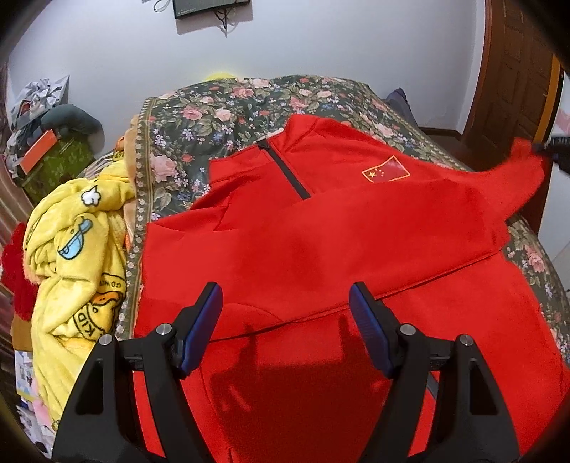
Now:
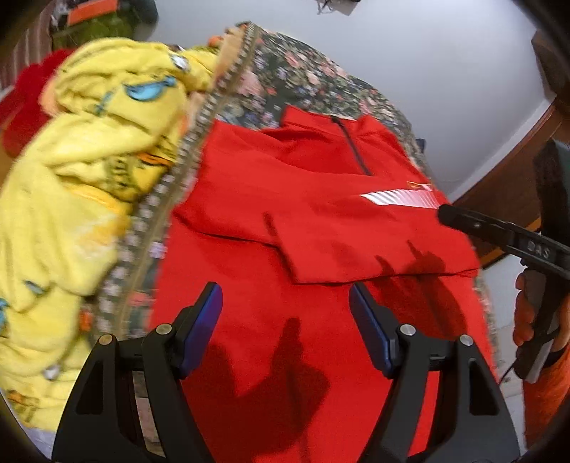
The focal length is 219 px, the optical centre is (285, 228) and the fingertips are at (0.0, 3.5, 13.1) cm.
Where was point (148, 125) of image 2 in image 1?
[86, 275]
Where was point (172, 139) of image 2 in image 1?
[114, 269]
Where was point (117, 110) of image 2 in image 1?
[64, 273]
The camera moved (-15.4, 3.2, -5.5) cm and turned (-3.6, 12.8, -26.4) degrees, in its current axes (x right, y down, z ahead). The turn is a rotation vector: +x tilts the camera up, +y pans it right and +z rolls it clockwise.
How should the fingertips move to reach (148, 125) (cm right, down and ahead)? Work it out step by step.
In image 1: (86, 275)
Lens distortion: too large to triangulate
Estimated depth ≈ 18.8 cm
Right of the camera ≈ -15.2 cm
Down from the camera ≈ -11.5 cm
Offset = (right, down, depth) - fingertips = (-15.2, -11.5, 18.8) - (0.0, 3.5, 13.1) = (-15.2, -15.0, 5.7) cm
Between the fingers? no
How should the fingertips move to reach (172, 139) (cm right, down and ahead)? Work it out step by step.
In image 1: (114, 269)
Lens distortion: too large to triangulate
Estimated depth ≈ 23.9 cm
Right of the camera ≈ -14.7 cm
Down from the camera ≈ -11.5 cm
Offset = (right, down, depth) - fingertips = (-14.7, -11.5, 23.9) - (0.0, 3.5, 13.1) = (-14.7, -15.0, 10.8) cm
Between the fingers? no
